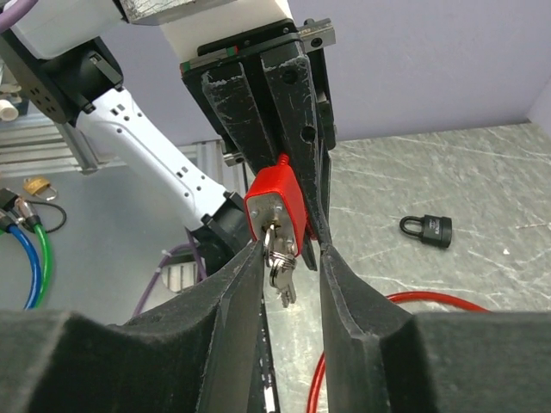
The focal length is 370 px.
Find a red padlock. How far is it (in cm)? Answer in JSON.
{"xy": [274, 198], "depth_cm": 15.1}
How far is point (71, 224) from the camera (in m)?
0.65
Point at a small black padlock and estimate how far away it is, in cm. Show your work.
Pixel: (436, 232)
Endpoints: (400, 228), (451, 233)
Apparent span = sqrt((451 - 400)^2 + (233 - 228)^2) = 51 px
Real span: about 8.8 cm
Distance from the camera = focal length * real span / apparent span = 370 * 8.8 / 51 = 63.8 cm
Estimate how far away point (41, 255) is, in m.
0.60
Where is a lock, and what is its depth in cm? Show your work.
Pixel: (38, 184)
Endpoints: (24, 181), (57, 193)
Apparent span = sqrt((57 - 24)^2 + (193 - 181)^2) = 35 px
Real span: about 6.3 cm
Distance from the camera = focal length * real span / apparent span = 370 * 6.3 / 35 = 66.6 cm
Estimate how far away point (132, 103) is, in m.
0.46
